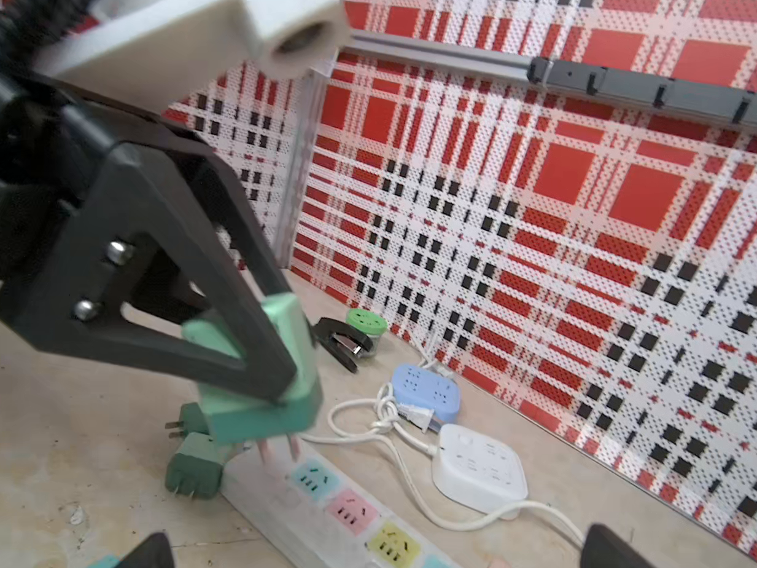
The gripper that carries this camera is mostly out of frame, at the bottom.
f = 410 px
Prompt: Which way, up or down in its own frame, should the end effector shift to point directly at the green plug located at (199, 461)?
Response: Down.

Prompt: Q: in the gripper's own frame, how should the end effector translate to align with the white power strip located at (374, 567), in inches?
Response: Right 0.2 inches, then down 7.7 inches.

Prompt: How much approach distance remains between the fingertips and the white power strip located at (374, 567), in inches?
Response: Approximately 5.1 inches.

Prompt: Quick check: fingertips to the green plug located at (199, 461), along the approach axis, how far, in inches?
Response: Approximately 7.6 inches.

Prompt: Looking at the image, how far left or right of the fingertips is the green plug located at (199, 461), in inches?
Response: Left 5.5 inches.

